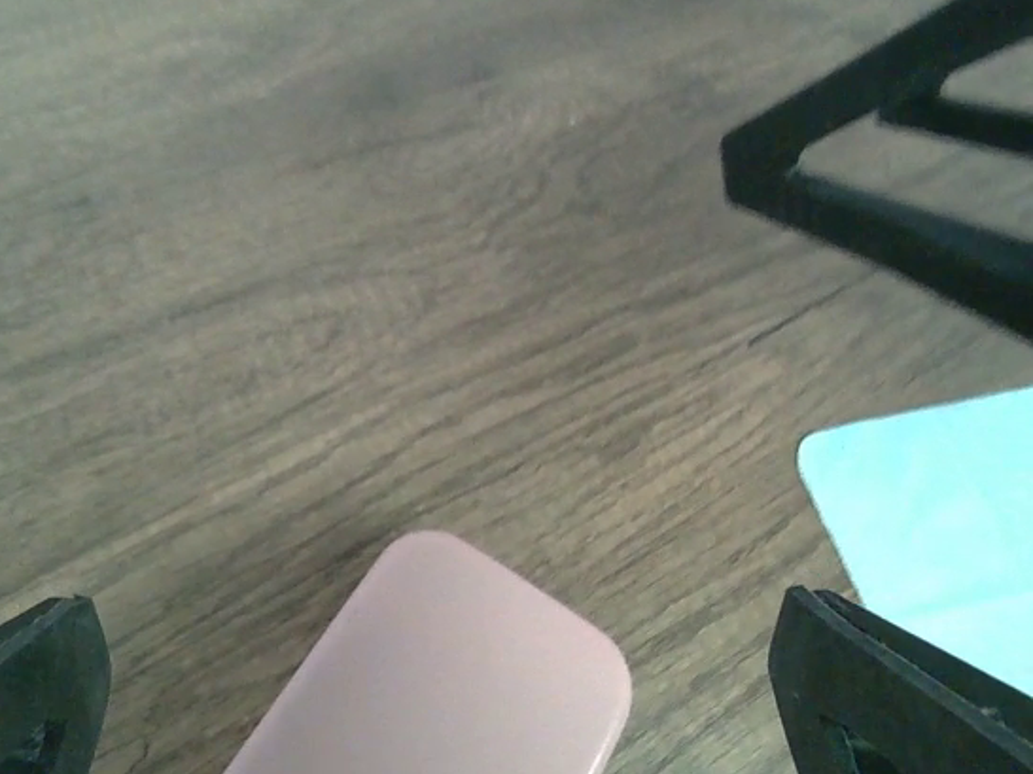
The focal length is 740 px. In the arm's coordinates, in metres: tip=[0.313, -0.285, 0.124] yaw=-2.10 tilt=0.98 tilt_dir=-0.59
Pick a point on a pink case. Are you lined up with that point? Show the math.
Pink case: at (455, 693)
Spot straight below the gripper: (410, 713)
Error right in the picture ≈ 0.009 m
Error up in the picture ≈ 0.004 m
Picture right, in the arm's axes = (cos(yaw), sin(yaw)) = (cos(-2.10), sin(-2.10)) = (-0.505, -0.863)
Picture up, in the arm's axes = (-sin(yaw), cos(yaw)) = (0.863, -0.505)
Move = error right · picture right + error up · picture up = 0.009 · (-0.505, -0.863) + 0.004 · (0.863, -0.505) = (-0.001, -0.010) m
Goal = tip + move = (0.313, -0.285) + (-0.001, -0.010) = (0.312, -0.295) m
Length of the move = √((-0.001)² + (-0.010)²) = 0.010 m
Lined up (within 0.02 m)? 0.010 < 0.02, so yes
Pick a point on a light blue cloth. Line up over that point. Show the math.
Light blue cloth: at (922, 494)
Spot straight below the gripper: (410, 713)
Error right in the picture ≈ 0.163 m
Error up in the picture ≈ 0.066 m
Picture right, in the arm's axes = (cos(yaw), sin(yaw)) = (cos(-2.10), sin(-2.10)) = (-0.505, -0.863)
Picture up, in the arm's axes = (-sin(yaw), cos(yaw)) = (0.863, -0.505)
Move = error right · picture right + error up · picture up = 0.163 · (-0.505, -0.863) + 0.066 · (0.863, -0.505) = (-0.025, -0.174) m
Goal = tip + move = (0.313, -0.285) + (-0.025, -0.174) = (0.288, -0.459) m
Length of the move = √((-0.025)² + (-0.174)²) = 0.176 m
Lined up already (within 0.02 m)? 0.176 ≥ 0.02, so no
